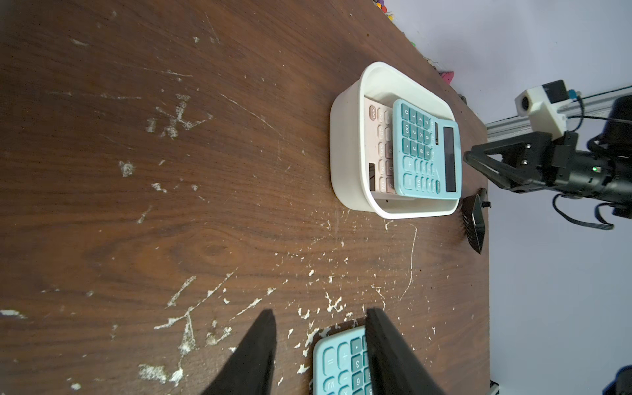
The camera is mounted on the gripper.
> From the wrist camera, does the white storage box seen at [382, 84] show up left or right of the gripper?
Confirmed: right.
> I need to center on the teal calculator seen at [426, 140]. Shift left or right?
My answer: right.
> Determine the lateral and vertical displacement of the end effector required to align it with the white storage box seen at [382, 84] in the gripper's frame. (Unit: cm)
Move the gripper 8.0 centimetres right and 7.8 centimetres up.
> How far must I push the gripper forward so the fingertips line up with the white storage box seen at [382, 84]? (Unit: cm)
Approx. 23.9 centimetres.
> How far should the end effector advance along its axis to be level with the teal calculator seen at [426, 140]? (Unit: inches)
9.8 inches or so.
